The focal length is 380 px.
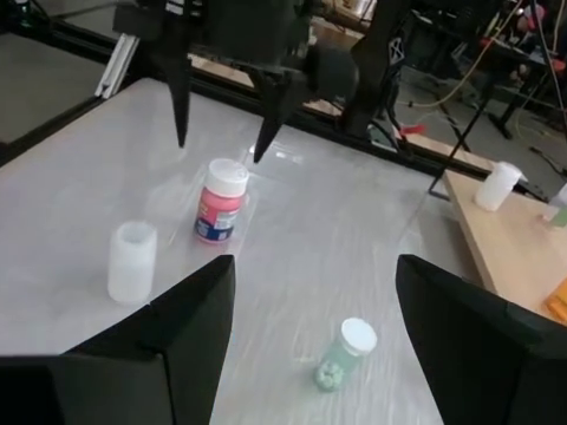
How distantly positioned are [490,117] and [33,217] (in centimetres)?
430.1

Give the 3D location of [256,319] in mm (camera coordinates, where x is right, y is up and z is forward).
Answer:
(-22, -89, 324)

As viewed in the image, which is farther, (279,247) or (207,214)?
(279,247)

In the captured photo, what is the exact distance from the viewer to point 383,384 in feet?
1.01

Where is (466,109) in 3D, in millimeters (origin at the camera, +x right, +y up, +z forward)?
(1799, 1018, 3745)

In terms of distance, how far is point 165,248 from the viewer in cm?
35.6

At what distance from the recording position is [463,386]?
0.252 ft

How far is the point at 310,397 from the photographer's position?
28.2 centimetres

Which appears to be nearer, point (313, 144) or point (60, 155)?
point (60, 155)

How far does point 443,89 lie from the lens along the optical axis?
3.80 meters

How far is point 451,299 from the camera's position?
8.1cm

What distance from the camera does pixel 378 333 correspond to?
0.35 metres

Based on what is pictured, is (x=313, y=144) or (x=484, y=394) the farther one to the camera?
(x=313, y=144)

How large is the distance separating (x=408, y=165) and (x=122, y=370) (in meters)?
0.65

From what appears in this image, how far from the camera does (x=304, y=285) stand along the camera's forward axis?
370mm

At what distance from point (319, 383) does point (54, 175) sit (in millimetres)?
322

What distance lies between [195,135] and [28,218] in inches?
9.69

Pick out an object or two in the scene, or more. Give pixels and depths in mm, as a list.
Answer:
- small green bottle (339, 352): 268 mm
